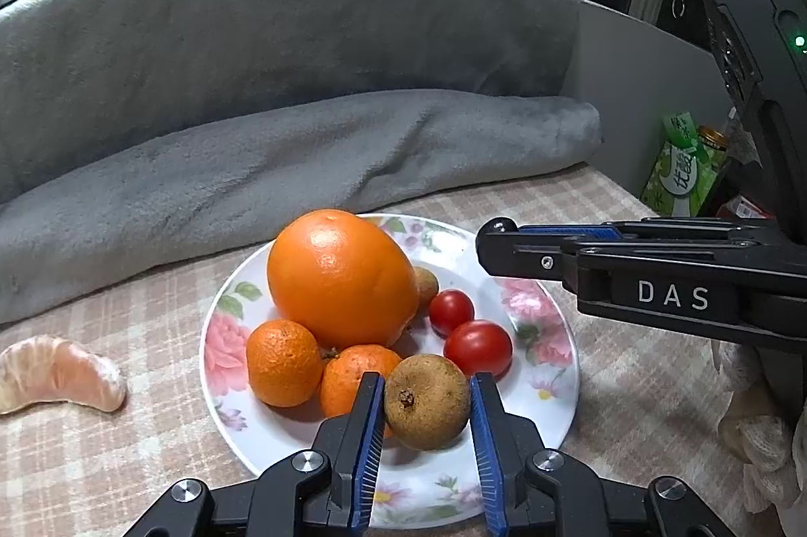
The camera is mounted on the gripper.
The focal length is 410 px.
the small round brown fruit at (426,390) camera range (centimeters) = 11
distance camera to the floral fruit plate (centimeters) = 14
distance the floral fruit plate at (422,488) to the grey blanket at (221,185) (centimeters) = 22
